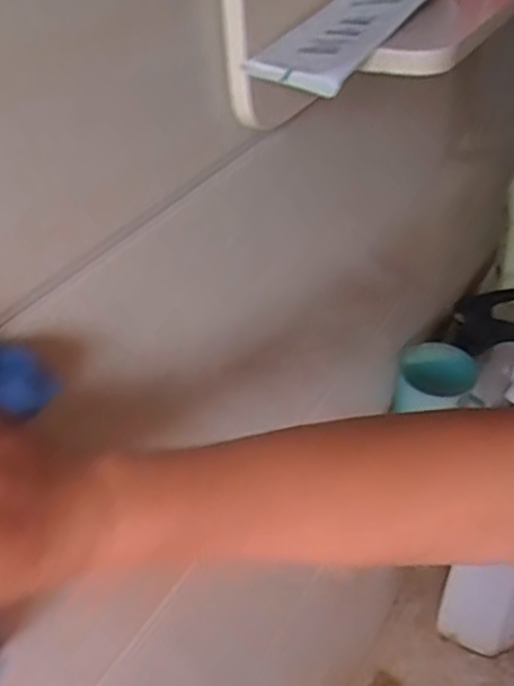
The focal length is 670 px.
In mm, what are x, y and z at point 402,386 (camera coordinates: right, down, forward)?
(176, 54, 821)

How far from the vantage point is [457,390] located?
2.781ft

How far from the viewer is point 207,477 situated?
31.0cm

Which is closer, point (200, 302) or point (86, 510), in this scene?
point (86, 510)

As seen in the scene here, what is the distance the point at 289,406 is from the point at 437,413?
26.50 inches

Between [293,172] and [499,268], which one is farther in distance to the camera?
[499,268]

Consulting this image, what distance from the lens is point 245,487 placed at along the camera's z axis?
31.3 cm

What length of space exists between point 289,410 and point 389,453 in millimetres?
685

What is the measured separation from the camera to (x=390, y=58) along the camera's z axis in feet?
1.257

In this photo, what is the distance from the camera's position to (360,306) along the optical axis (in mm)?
1067

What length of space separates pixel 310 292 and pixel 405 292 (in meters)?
0.180

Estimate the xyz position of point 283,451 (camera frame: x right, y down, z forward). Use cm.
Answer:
(1.3, 5.2, 32.0)

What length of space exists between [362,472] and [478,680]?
118.7 cm

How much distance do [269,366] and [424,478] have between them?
27.22 inches

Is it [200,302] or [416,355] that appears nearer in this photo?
[416,355]

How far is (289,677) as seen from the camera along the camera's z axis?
4.204 ft

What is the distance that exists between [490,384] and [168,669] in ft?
2.639

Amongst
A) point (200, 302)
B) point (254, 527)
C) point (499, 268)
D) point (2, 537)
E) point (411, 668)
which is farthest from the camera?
point (411, 668)

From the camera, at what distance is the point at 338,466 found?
32.0 cm

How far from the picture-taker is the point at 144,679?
4.063ft

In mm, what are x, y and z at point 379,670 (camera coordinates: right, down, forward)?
(239, 641, 1283)

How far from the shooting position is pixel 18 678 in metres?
1.182

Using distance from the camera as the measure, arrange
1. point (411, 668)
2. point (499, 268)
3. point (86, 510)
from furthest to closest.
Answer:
point (411, 668) > point (499, 268) > point (86, 510)
